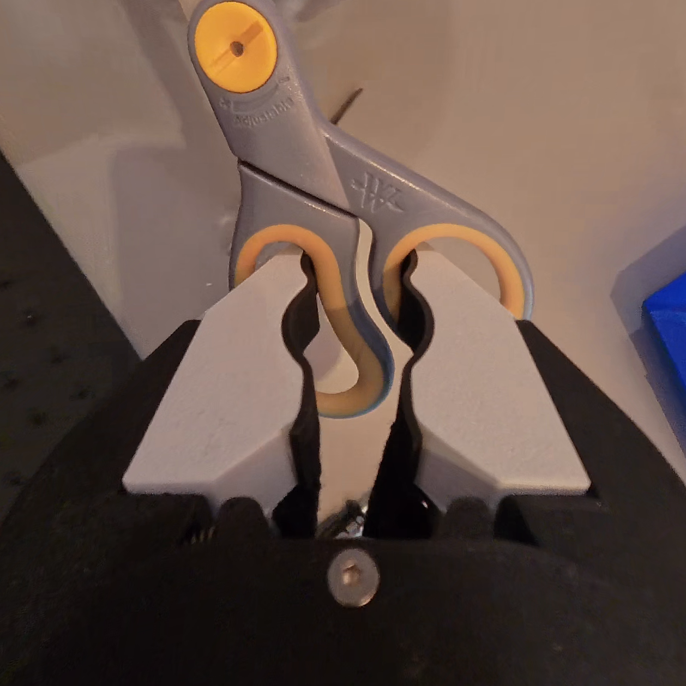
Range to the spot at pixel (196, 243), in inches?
9.6 inches.
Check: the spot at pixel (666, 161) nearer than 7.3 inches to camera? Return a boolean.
False
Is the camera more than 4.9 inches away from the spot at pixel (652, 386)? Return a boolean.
True
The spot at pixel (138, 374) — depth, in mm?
83 millimetres.
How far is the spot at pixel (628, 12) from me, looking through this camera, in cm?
24.9 centimetres.
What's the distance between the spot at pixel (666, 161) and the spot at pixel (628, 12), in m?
0.102 metres.
